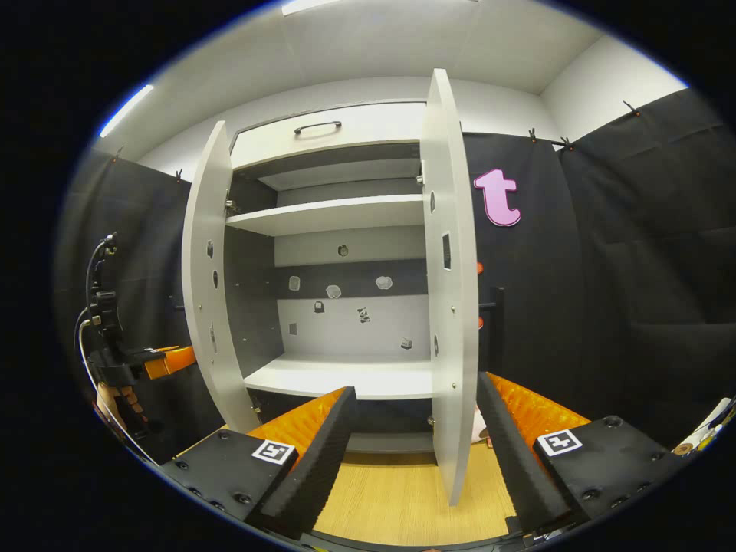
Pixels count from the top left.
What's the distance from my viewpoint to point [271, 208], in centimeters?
72.3cm

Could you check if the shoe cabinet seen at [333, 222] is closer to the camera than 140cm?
Yes

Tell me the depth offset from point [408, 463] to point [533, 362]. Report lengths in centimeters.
21.9cm

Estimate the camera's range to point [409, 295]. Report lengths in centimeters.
74.8cm

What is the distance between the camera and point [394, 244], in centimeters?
74.8cm

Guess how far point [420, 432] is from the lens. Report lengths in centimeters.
68.4cm

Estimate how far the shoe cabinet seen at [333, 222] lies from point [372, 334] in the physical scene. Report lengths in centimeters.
40.7cm

